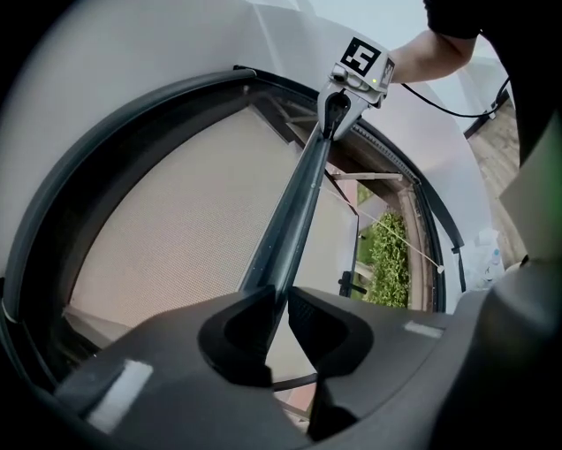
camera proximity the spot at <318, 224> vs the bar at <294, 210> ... bar at <294, 210>
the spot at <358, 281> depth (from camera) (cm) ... 400.8
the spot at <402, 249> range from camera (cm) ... 303.0
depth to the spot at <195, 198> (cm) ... 26.3
